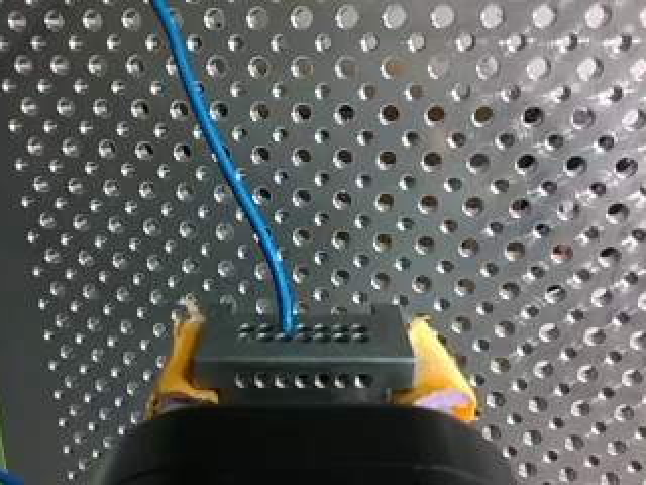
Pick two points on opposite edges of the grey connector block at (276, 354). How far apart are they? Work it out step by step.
Physical size ≈ 4.1 cm
Edges: (194, 354), (412, 354)
Apparent size = 412 - 194 = 218 px
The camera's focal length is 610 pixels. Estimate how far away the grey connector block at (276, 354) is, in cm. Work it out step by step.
Distance = focal length × physical size / apparent size = 610 × 4.1 / 218 = 11.5 cm
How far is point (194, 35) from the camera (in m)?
0.279
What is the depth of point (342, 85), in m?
0.273
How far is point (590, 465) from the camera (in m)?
0.313
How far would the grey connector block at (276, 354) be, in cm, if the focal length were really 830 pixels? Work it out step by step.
Distance = focal length × physical size / apparent size = 830 × 4.1 / 218 = 15.6 cm
